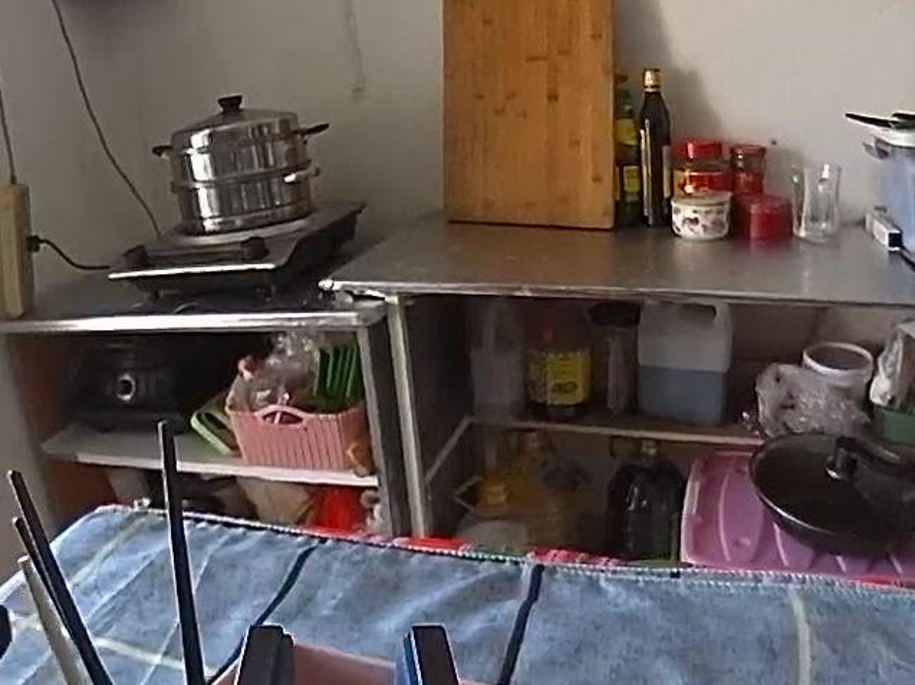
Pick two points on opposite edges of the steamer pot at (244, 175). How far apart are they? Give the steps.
Actual size ≈ 23.2 cm
Opposite edges: (172, 172), (309, 152)
Size in the image = √((309 − 172)² + (172 − 152)²) = 138 px
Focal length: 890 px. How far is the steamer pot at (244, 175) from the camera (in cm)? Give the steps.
Depth = focal length × actual size / size in the image = 890 × 23.2 / 138 = 149.6 cm
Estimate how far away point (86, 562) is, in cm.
64.2
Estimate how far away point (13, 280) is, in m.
1.48
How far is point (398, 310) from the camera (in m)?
1.24
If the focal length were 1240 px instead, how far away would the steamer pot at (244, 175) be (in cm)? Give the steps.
Depth = focal length × actual size / size in the image = 1240 × 23.2 / 138 = 208.5 cm
